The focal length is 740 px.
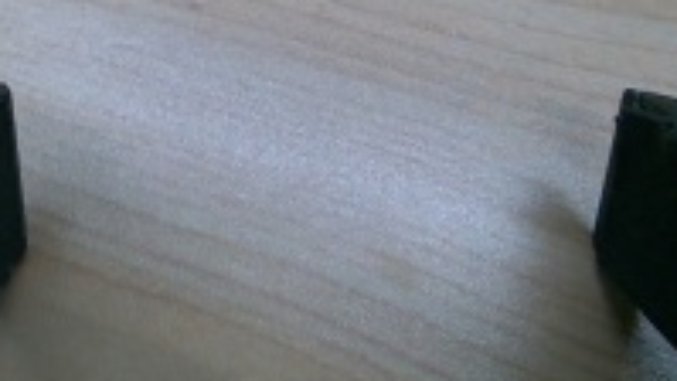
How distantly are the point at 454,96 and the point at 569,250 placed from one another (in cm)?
2.7

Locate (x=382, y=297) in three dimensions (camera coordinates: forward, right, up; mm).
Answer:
(102, 5, -14)

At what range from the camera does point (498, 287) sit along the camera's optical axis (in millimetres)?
104

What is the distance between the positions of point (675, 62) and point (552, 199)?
0.106 feet

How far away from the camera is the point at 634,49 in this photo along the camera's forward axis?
0.120m

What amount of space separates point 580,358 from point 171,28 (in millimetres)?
74

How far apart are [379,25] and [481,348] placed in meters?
0.050

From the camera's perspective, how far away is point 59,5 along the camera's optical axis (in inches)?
4.41

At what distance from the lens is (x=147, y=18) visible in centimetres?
11.3

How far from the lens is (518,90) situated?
115 mm

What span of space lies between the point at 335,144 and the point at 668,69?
5.4cm

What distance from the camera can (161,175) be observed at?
104 mm

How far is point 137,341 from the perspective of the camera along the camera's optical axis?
0.314ft

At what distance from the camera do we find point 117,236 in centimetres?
10.0

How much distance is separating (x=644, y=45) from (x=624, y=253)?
0.041 meters

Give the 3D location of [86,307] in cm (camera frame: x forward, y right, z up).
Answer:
(9.6, -3.3, -1.5)

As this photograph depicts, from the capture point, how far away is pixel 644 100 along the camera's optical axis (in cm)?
8.9

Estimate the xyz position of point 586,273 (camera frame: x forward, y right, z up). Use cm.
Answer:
(10.6, 3.3, -1.1)
